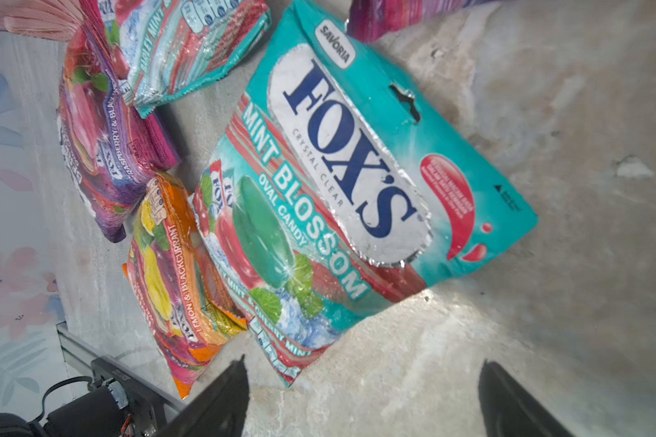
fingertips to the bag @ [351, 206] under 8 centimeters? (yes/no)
yes

